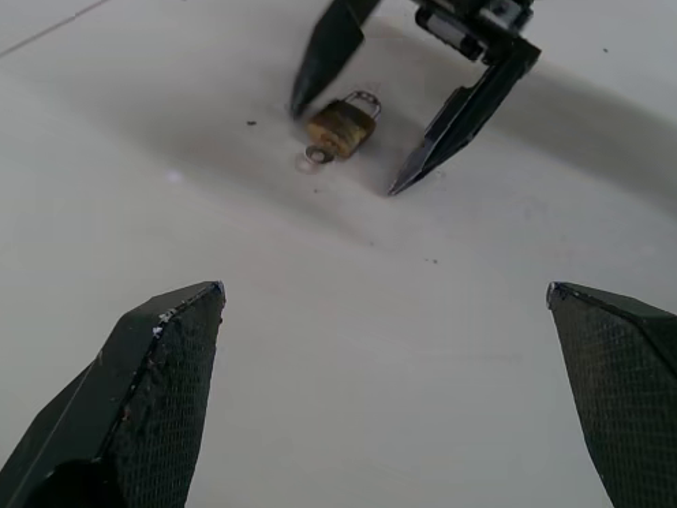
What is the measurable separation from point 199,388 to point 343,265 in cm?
12.1

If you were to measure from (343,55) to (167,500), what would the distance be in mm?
212

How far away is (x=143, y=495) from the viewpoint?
0.064 metres

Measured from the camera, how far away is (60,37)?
0.245 metres

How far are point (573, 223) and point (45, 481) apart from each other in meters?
0.234

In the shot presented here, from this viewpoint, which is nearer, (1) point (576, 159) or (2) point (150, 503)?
(2) point (150, 503)

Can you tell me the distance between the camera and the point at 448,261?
0.706 feet

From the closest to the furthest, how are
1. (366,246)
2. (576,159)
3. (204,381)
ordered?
1. (204,381)
2. (366,246)
3. (576,159)

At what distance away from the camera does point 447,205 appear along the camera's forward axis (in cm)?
23.2

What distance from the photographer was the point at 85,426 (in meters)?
0.059

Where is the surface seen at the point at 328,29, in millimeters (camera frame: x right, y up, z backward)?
(-5, 100, -238)

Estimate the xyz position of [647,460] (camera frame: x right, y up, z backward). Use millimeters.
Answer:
(41, -28, -71)

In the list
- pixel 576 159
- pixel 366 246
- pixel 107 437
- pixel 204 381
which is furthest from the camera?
pixel 576 159

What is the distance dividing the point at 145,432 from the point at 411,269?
6.05 inches

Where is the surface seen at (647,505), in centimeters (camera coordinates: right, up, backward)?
(4.1, -3.4, -7.0)

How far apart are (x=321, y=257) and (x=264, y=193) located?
0.121 ft

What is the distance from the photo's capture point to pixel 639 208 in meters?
0.259

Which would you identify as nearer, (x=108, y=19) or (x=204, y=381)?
(x=204, y=381)

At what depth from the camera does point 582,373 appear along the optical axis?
0.293 ft

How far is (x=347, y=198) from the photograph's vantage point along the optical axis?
0.223 metres

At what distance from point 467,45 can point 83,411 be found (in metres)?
0.218

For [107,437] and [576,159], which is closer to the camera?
[107,437]

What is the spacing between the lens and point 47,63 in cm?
23.3
